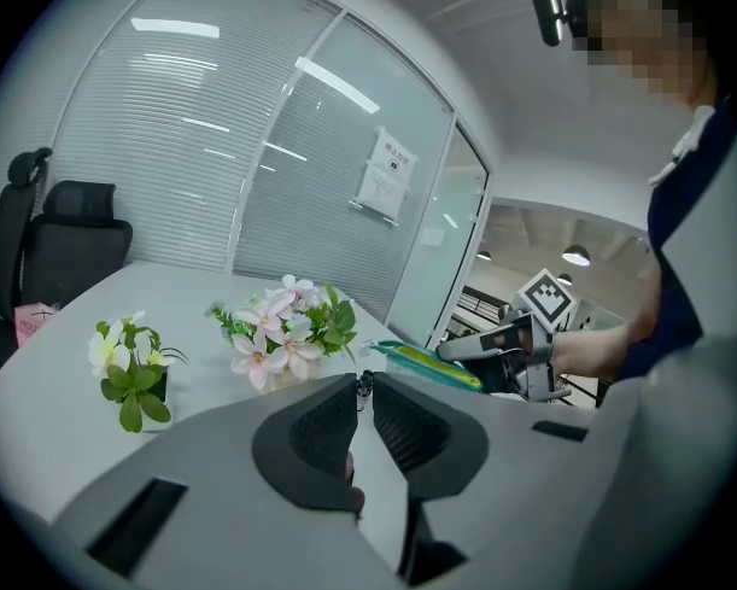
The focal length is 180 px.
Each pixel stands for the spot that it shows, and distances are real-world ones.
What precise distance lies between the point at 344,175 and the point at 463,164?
1.50 meters

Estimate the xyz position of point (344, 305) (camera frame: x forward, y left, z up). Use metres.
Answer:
(0.300, 0.040, -0.018)

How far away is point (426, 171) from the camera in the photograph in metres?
1.11

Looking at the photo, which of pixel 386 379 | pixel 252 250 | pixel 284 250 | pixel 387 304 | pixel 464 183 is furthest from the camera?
pixel 464 183

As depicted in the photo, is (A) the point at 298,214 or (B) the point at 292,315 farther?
(A) the point at 298,214

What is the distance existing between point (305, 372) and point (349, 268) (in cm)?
90.0

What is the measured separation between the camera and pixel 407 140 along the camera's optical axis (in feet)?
3.05

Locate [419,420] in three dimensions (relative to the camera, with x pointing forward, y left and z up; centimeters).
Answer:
(7.1, -2.3, -5.6)

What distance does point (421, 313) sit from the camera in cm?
206.9

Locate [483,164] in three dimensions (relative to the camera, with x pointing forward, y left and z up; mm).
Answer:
(1582, -1312, 1453)

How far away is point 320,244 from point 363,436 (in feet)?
2.81

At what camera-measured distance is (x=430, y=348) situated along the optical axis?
226.9 cm

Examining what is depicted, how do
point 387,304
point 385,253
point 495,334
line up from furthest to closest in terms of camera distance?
1. point 387,304
2. point 385,253
3. point 495,334

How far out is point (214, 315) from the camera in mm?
213

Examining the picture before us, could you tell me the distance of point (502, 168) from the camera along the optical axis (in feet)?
5.48

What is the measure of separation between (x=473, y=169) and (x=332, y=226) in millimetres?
1878

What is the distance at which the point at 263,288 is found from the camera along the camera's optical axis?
66.3 cm

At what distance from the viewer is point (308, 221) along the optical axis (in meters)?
0.83

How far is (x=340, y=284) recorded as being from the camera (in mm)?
1078

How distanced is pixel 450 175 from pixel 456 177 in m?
0.12

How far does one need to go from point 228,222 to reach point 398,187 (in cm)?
97.0

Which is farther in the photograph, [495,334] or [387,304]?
[387,304]
